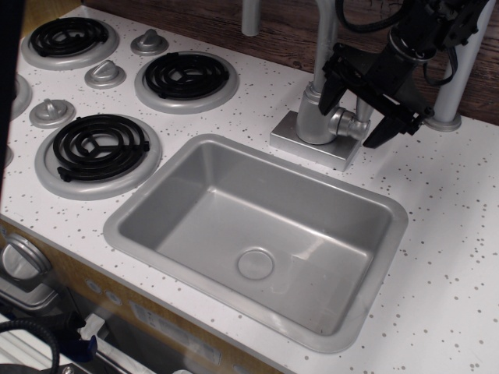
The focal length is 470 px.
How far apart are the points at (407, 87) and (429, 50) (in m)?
0.047
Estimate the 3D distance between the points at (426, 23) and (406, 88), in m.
0.074
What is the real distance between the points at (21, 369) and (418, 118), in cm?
34.8
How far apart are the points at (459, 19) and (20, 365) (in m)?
0.348
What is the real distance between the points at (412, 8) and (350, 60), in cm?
7.1
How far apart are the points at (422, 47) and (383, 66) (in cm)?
3.9
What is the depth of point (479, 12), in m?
0.333
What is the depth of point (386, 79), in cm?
39.2
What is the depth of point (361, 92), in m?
0.422
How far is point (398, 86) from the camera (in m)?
0.391
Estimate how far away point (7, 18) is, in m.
0.122
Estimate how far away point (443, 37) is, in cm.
34.3
